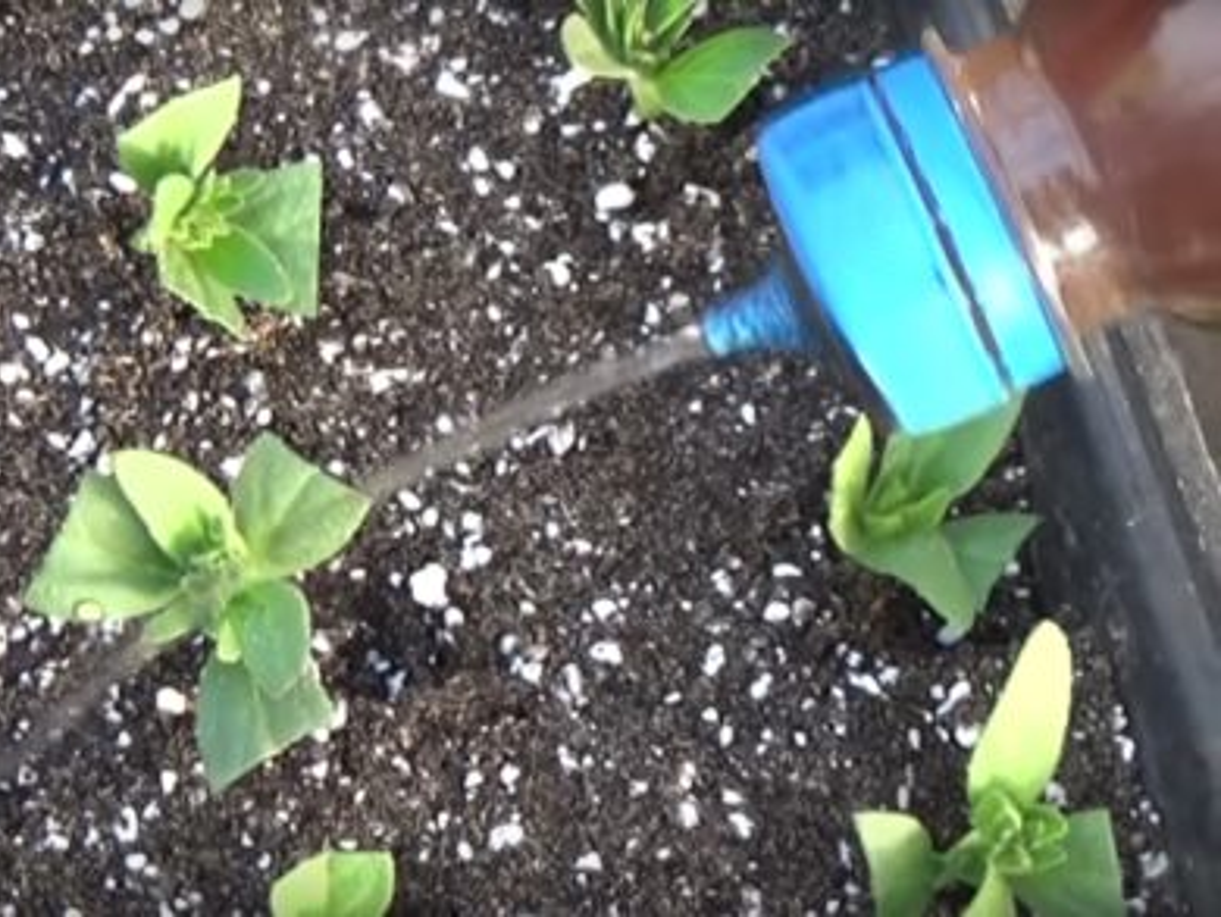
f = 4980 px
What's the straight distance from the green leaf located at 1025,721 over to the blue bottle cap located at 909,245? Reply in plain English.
About 0.087 m apart.
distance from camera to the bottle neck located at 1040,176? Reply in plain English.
Close to 0.558 m.
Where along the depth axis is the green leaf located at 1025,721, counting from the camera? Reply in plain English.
Approximately 0.610 m.
